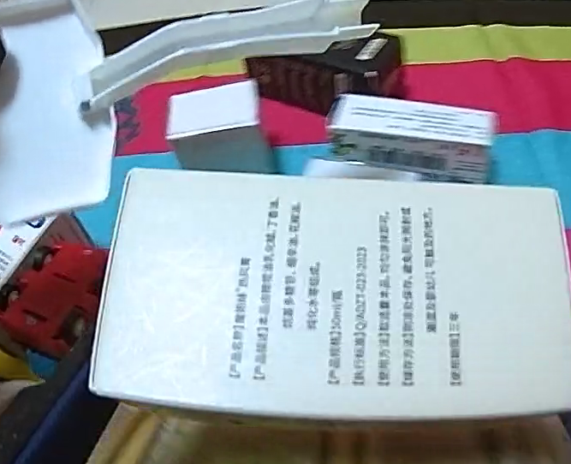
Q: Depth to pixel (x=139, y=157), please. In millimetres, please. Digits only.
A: 287
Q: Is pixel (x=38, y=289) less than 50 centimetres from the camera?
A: Yes
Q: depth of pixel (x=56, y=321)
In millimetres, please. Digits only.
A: 184
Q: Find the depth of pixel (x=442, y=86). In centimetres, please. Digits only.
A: 28.8
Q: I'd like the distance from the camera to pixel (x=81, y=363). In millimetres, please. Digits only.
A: 95
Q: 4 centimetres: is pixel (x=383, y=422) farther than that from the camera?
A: Yes
